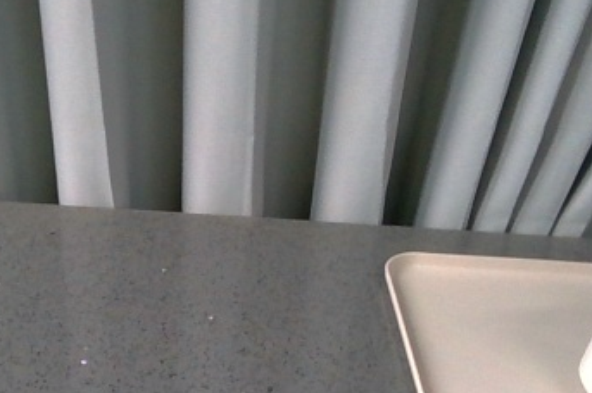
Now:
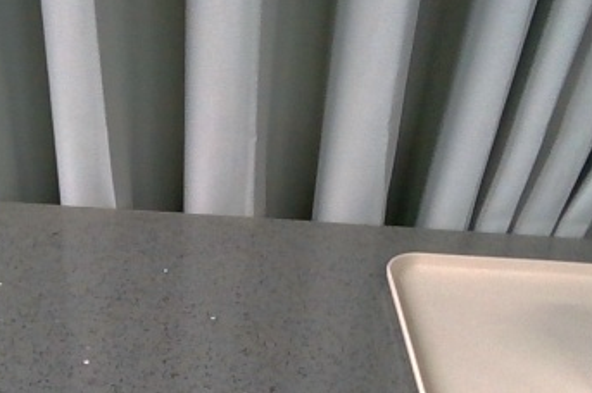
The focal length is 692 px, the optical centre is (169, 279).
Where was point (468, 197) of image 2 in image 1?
[467, 196]
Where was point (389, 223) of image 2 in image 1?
[387, 222]
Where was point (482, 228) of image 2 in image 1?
[480, 227]
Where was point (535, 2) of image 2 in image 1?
[534, 1]
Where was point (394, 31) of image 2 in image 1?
[392, 30]
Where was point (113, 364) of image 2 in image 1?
[110, 364]
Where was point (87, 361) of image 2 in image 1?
[84, 361]
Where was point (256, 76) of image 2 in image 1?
[254, 76]
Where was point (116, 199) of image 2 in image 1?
[114, 198]
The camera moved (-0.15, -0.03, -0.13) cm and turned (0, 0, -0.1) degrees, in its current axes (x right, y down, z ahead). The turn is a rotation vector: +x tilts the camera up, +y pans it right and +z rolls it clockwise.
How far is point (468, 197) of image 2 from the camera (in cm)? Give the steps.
Match in image 1: (467, 196)
Lens distortion: small
Corrected for the turn = (467, 196) rotated by (0, 0, 0.1) degrees = (467, 197)
Shift in x = 467 - 468 = -1 px, too small to triangulate
Depth by eye ≈ 65.8 cm
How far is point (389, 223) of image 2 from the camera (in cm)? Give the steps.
Match in image 1: (387, 222)
Lens distortion: small
Corrected for the turn = (387, 222) rotated by (0, 0, 0.1) degrees = (387, 222)
Shift in x = 387 - 389 = -2 px, too small to triangulate
Depth by eye ≈ 72.0 cm
